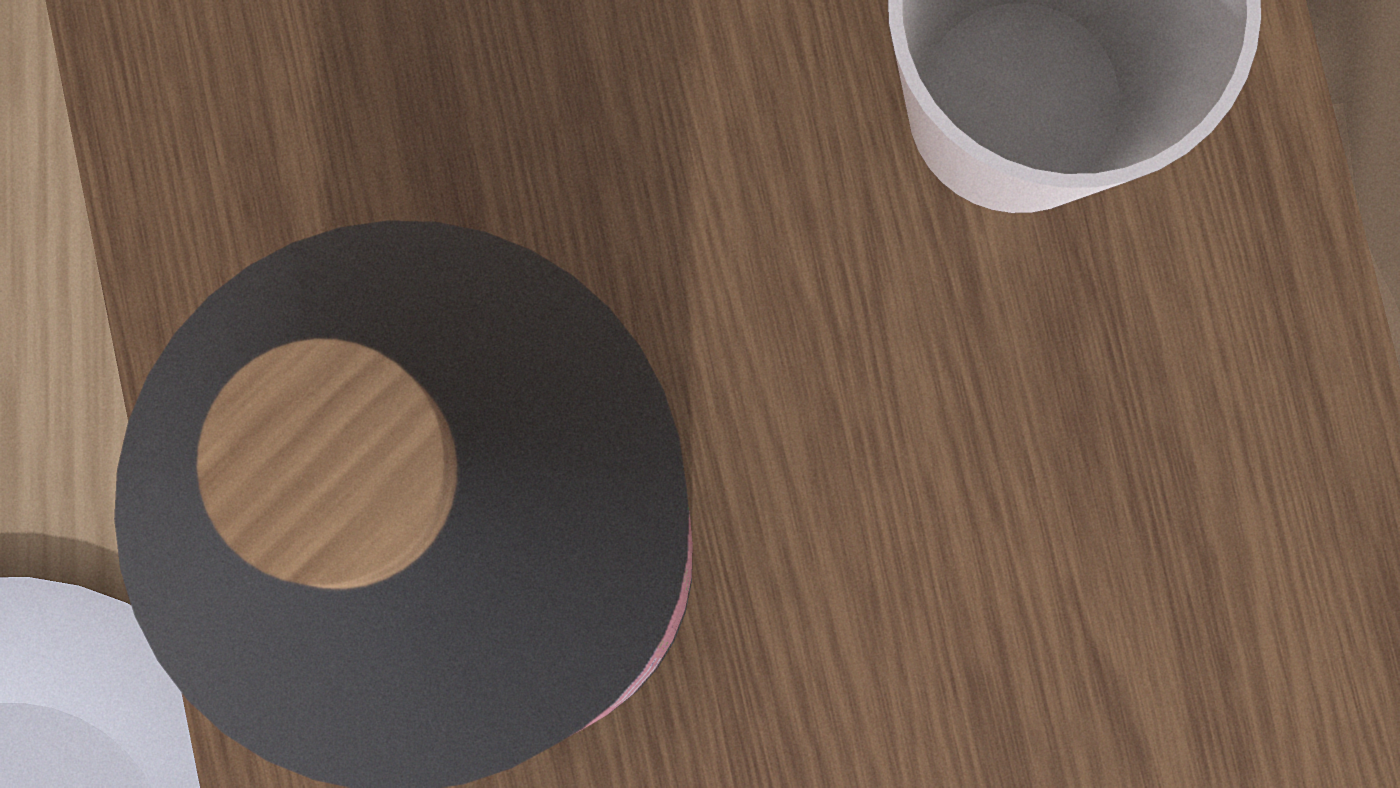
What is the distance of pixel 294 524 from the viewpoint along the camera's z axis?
0.294 m

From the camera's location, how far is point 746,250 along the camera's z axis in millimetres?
613

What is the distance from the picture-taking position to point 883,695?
601mm

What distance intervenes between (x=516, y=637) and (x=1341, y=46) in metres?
0.608

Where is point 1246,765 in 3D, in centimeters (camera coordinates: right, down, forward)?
(13.5, 9.2, 59.9)

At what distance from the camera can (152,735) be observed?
0.835 meters

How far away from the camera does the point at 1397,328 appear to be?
86.0cm

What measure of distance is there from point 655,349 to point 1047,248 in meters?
0.102

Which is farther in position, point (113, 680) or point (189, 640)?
point (113, 680)

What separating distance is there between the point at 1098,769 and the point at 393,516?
0.342 metres

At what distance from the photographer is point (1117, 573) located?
23.77 inches

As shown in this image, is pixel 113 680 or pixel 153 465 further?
pixel 113 680

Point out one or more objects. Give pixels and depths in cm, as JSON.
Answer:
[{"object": "bottle", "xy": [404, 507], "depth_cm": 29.4}]

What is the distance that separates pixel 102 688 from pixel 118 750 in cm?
2.2

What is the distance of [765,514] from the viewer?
0.605 m

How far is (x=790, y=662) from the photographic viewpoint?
0.602 m

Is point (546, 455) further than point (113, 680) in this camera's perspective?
No

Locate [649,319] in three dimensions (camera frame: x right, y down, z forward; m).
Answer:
(-0.013, -0.019, 0.611)
